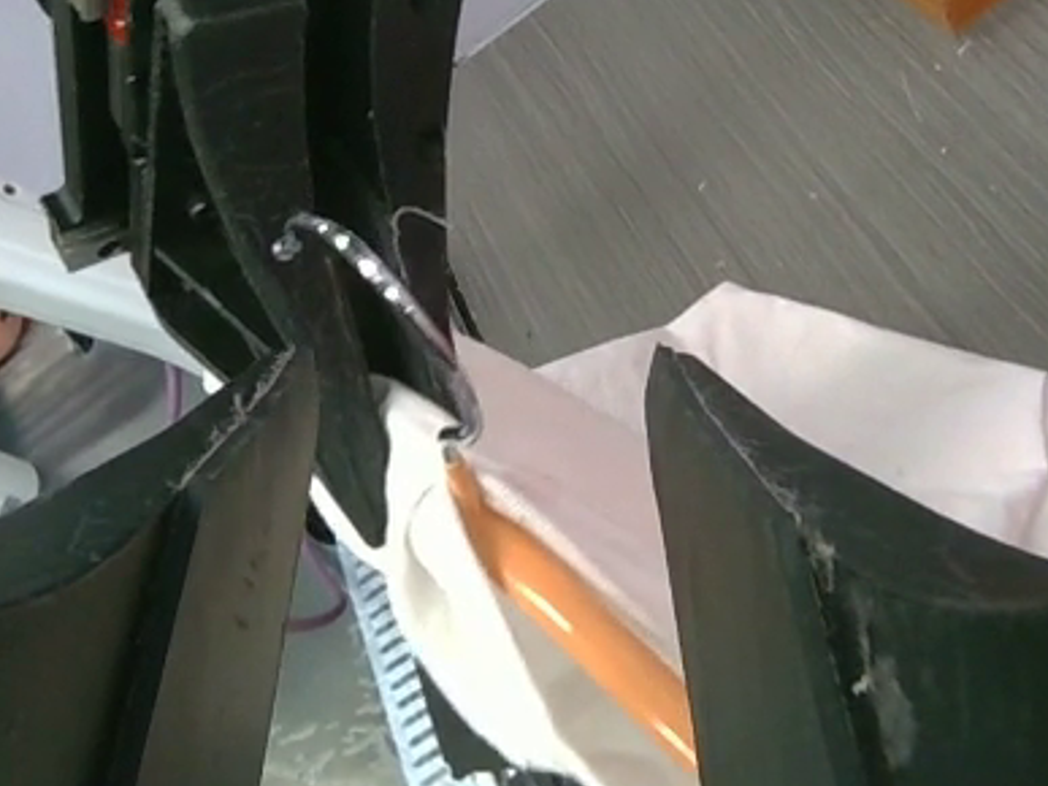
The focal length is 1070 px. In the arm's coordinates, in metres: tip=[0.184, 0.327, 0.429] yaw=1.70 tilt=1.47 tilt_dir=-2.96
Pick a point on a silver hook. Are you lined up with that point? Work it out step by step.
Silver hook: at (320, 229)
Going straight down, the gripper lands at: (932, 748)
Error right in the picture: about -0.042 m
Error up in the picture: about 0.045 m
Picture right, in the arm's axes = (cos(yaw), sin(yaw)) = (cos(1.70), sin(1.70)) = (-0.129, 0.992)
Picture up, in the arm's axes = (-sin(yaw), cos(yaw)) = (-0.992, -0.129)
Move = error right * picture right + error up * picture up = -0.042 * (-0.129, 0.992) + 0.045 * (-0.992, -0.129) = (-0.039, -0.047) m
Goal = tip + move = (0.184, 0.327) + (-0.039, -0.047) = (0.145, 0.280) m
Length of the move = sqrt((-0.039)^2 + (-0.047)^2) = 0.061 m
Lined up (within 0.02 m)? 0.061 >= 0.02, so no
